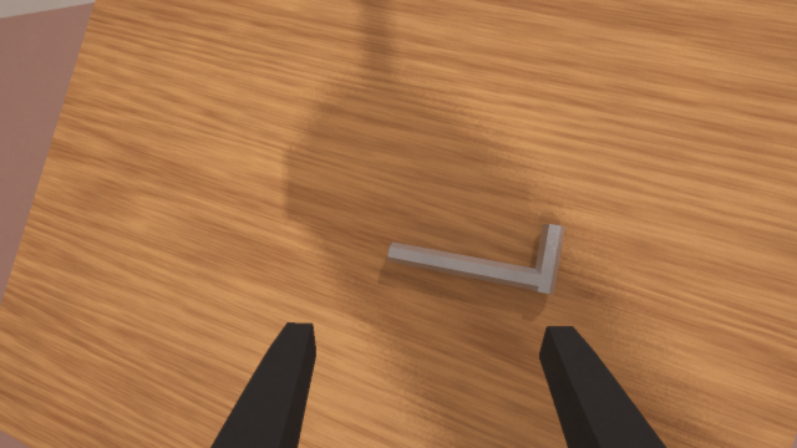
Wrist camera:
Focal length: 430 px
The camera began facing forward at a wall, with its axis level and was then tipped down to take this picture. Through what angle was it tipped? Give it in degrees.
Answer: About 76°.
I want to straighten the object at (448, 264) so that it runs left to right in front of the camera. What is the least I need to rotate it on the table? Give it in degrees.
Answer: About 11°.
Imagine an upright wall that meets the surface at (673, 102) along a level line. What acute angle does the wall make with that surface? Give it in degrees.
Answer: About 90°.
